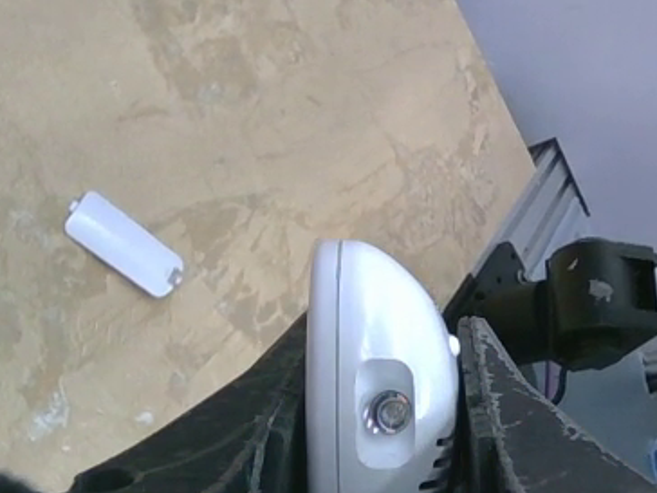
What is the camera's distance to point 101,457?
1.216ft

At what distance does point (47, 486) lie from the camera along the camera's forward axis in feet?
1.15

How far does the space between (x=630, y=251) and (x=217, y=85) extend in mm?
307

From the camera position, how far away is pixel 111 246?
1.296 ft

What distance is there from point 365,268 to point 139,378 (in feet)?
1.03

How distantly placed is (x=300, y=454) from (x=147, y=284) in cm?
31.6

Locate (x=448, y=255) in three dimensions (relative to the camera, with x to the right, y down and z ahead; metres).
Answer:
(0.098, 0.007, 0.625)

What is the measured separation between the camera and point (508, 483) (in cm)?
7.4

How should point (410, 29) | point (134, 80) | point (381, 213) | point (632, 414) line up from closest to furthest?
point (134, 80)
point (381, 213)
point (410, 29)
point (632, 414)

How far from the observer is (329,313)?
0.10 m

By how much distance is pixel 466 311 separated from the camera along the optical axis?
614mm

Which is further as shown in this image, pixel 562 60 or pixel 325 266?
pixel 562 60

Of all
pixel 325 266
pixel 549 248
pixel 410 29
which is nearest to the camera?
pixel 325 266

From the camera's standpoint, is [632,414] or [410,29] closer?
[410,29]

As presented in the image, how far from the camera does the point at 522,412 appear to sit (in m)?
0.09

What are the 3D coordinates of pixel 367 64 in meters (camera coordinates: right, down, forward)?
(0.031, -0.143, 0.605)

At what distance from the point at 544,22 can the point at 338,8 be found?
28.4 centimetres

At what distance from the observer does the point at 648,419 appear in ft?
2.81

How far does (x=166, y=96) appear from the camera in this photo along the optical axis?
44.7cm

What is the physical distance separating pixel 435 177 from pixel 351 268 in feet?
1.81

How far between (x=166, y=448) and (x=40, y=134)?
1.079 ft

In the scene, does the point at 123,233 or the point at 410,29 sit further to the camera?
the point at 410,29

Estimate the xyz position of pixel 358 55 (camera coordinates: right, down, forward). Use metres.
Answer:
(0.024, -0.149, 0.599)
